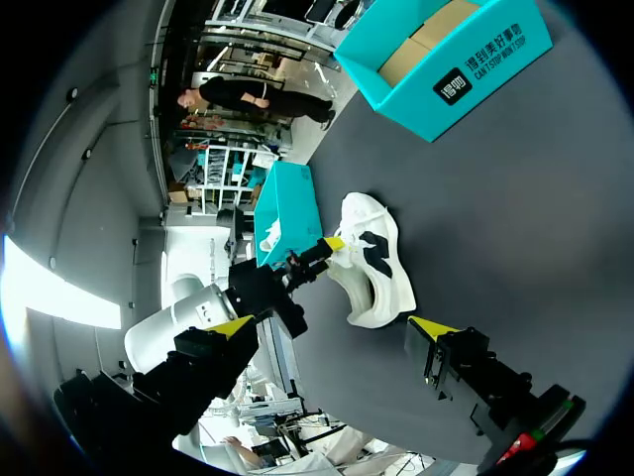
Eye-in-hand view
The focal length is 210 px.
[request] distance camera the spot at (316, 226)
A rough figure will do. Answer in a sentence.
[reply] The z-distance from the camera to the spot at (316, 226) is 66 cm.
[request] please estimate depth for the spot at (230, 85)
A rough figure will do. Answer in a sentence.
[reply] In camera coordinates, the spot at (230, 85) has a depth of 129 cm.
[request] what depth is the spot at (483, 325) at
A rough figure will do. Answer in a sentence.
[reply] Along the camera's viewing axis, the spot at (483, 325) is 24 cm out.
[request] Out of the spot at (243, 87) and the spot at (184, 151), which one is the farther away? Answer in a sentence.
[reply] Depth comparison of the spot at (243, 87) and the spot at (184, 151): the farther is the spot at (184, 151).
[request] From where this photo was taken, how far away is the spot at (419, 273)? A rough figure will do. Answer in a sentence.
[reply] The image puts the spot at (419, 273) at a depth of 35 cm.
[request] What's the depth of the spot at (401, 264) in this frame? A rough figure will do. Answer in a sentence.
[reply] Relative to the camera, the spot at (401, 264) sits at a depth of 39 cm.
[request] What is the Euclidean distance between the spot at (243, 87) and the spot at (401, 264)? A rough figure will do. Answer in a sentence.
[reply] Between the spot at (243, 87) and the spot at (401, 264), the distance is 198 cm.
